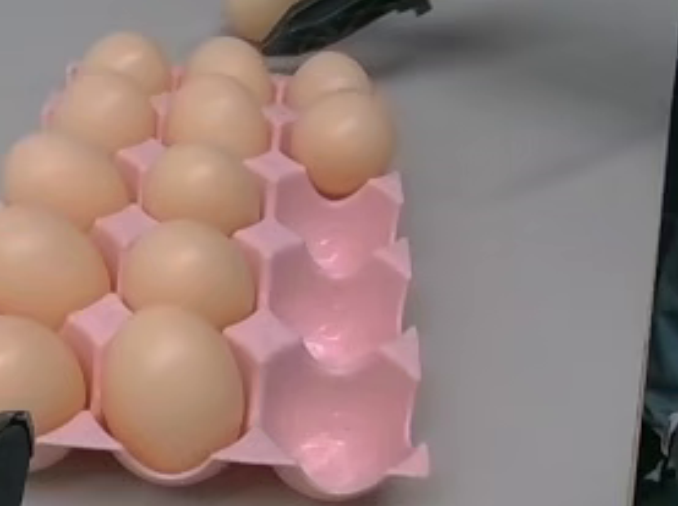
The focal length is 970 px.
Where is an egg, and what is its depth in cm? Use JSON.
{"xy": [170, 370], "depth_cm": 24.5}
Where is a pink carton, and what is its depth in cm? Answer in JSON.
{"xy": [326, 350], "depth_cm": 28.6}
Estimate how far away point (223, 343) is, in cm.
25.8
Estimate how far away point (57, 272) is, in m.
0.276
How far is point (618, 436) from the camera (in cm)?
29.1
